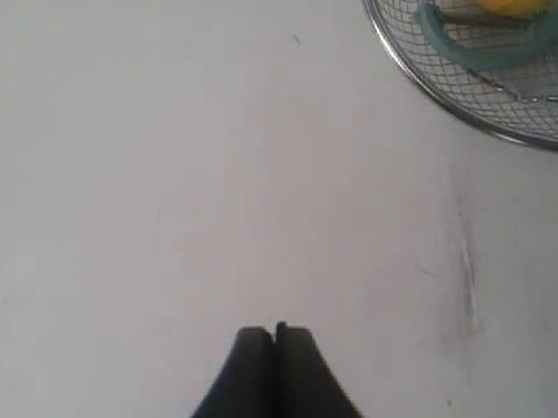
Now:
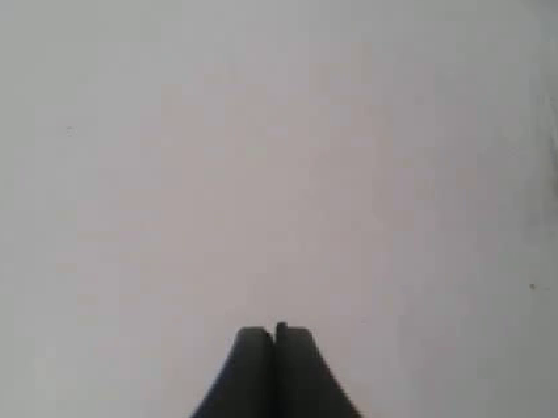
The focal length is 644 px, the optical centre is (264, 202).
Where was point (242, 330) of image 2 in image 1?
on the gripper
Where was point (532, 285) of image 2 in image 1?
[449, 403]
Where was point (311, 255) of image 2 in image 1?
hidden
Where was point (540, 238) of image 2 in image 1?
[454, 357]
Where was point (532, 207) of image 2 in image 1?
[446, 328]
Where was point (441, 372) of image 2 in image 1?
out of view
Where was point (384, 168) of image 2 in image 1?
[314, 306]
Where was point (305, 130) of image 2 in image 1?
[240, 276]
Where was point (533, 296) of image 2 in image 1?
[450, 413]
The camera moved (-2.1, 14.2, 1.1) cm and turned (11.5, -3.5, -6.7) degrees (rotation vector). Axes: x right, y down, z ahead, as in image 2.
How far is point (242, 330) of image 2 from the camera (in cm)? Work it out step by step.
Same point in image 1: it moves with the camera, so can't triangulate
Estimated depth ≈ 28.2 cm
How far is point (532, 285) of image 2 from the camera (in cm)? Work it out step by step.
Same point in image 1: (449, 403)
Lens distortion: small
With the camera's turn undone = (449, 403) rotated by (-11.5, 3.5, 6.7) degrees = (476, 588)
Shift in y = 588 − 285 = 303 px
Pixels from centre = 588 − 202 = 386 px
Depth = (focal length × move down − pixels from centre × move ahead) ÷ shift = (644 × 14.2 − 386 × 1.1) ÷ 303 = (9144.8 − 424.6) ÷ 303 = 8720.2 ÷ 303 = 28.8 cm
